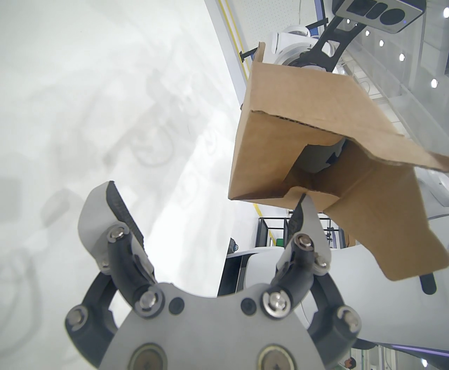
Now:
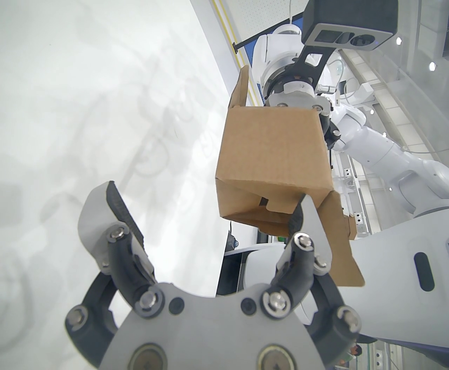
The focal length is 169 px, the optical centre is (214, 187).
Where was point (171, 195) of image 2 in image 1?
[173, 187]
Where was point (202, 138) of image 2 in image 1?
[207, 136]
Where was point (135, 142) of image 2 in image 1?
[142, 130]
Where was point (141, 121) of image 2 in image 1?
[149, 110]
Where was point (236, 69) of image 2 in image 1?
[241, 77]
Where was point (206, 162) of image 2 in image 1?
[210, 159]
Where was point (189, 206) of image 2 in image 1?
[191, 201]
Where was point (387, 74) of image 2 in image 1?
[389, 89]
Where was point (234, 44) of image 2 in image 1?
[241, 53]
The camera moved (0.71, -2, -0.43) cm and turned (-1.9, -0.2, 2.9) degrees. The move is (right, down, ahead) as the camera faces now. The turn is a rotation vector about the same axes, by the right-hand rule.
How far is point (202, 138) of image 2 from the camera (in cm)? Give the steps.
Match in image 1: (207, 136)
Lens distortion: small
Corrected for the turn = (207, 136) rotated by (1.9, 0.2, -2.9) degrees = (205, 130)
Disparity in y = 130 - 138 = -8 px, too small to triangulate
Estimated depth ≈ 40.9 cm
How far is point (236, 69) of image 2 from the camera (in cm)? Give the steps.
Match in image 1: (241, 77)
Lens distortion: small
Corrected for the turn = (241, 77) rotated by (1.9, 0.2, -2.9) degrees = (236, 68)
Disparity in y = 68 - 69 = -1 px, too small to triangulate
Estimated depth ≈ 249.4 cm
